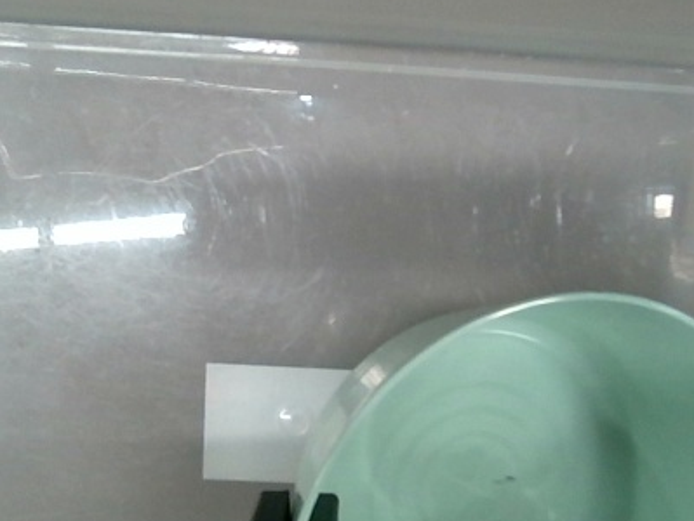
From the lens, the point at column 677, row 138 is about 19.9 cm away.
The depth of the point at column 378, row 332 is 20.1 cm.
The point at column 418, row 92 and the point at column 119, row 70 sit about 8.4 cm from each other.
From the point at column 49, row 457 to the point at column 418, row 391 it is 11.3 cm.
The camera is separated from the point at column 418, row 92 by 19.5 cm.
